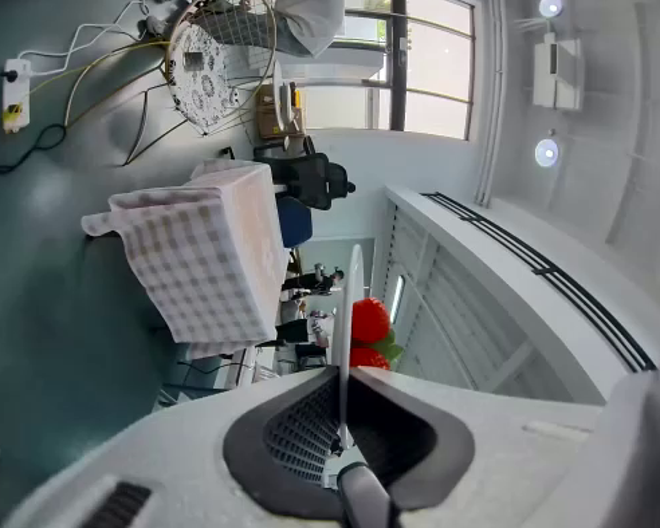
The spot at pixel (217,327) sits 0.72 meters from the camera.
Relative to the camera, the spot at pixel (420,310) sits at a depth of 3.51 meters.
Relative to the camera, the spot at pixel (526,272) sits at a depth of 1.40 meters.
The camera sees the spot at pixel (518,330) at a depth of 1.38 meters.
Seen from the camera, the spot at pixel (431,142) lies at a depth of 3.68 meters.
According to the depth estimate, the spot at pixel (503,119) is 2.96 meters from the camera.
